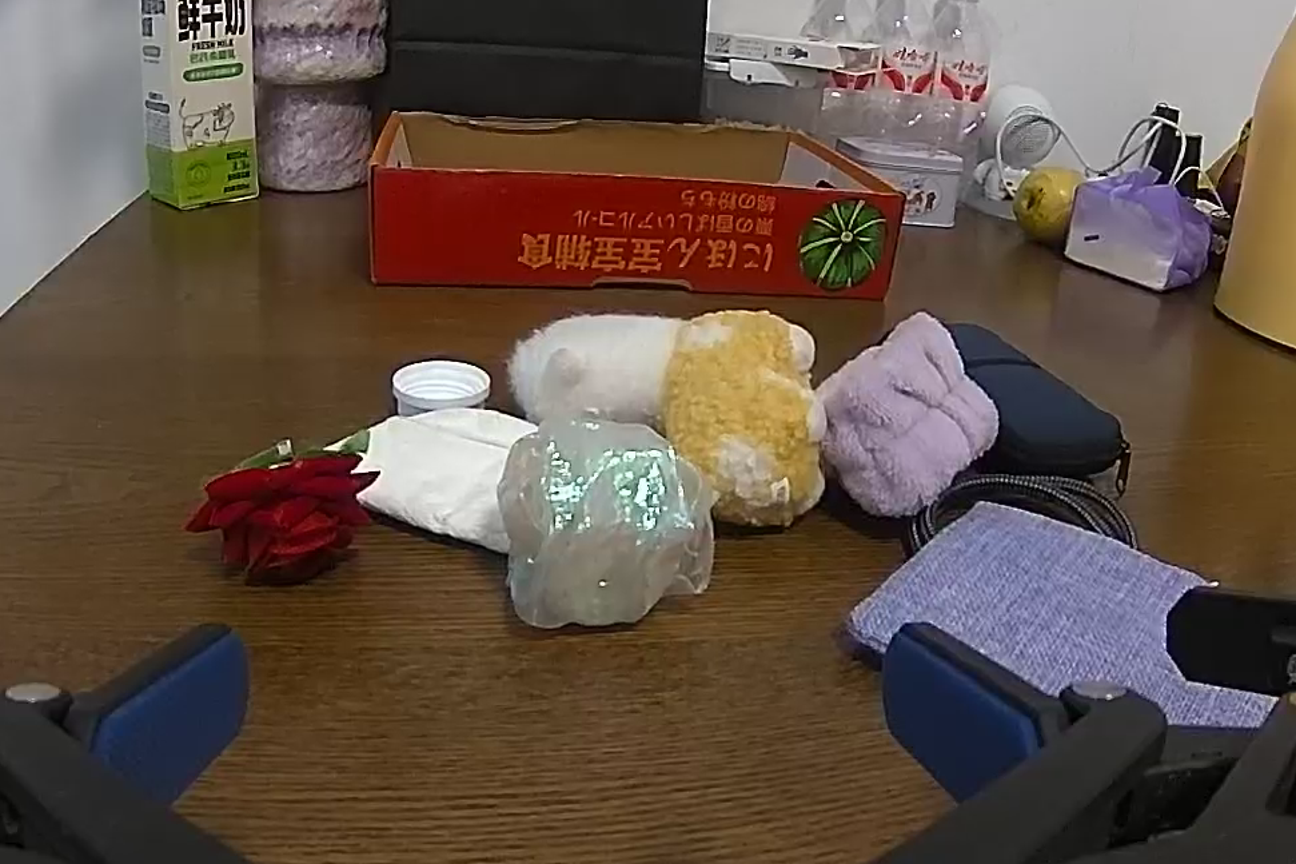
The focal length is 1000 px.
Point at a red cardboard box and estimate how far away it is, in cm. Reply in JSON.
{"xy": [471, 198], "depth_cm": 56.4}
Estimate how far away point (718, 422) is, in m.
0.33
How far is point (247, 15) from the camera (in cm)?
72.1
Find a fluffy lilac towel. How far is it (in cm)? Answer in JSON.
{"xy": [908, 421], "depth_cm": 33.8}
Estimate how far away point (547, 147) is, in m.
0.78
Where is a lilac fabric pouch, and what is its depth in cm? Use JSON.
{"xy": [1056, 602], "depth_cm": 27.8}
